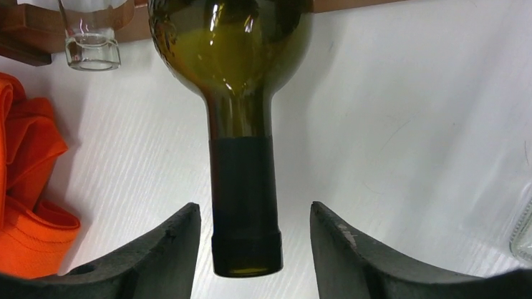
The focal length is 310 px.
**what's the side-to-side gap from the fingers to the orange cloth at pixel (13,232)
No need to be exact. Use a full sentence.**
The left-right offset of the orange cloth at pixel (13,232) with respect to the end effector is 16 cm left.

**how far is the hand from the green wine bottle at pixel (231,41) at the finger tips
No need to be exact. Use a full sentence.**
The distance separating the green wine bottle at pixel (231,41) from the fingertips is 8 cm.

